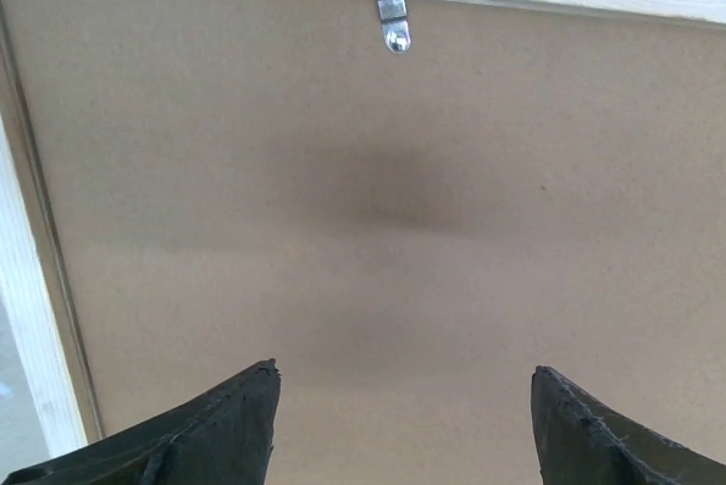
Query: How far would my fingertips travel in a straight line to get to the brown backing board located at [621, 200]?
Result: The gap is 11.6 cm.
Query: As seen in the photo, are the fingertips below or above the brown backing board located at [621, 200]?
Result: In the photo, the fingertips are below the brown backing board located at [621, 200].
